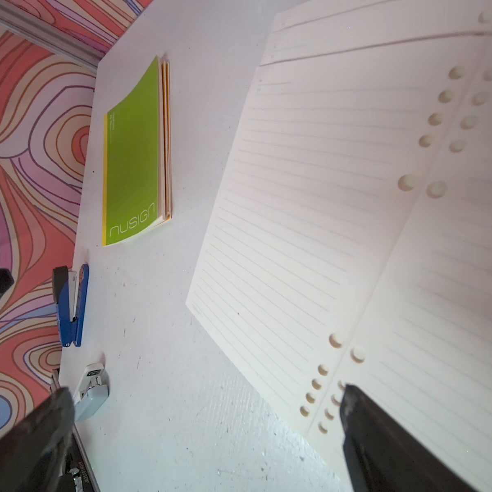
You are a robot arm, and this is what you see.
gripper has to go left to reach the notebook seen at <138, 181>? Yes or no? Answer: yes
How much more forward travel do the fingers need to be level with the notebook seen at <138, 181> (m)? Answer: 0.297 meters or so.
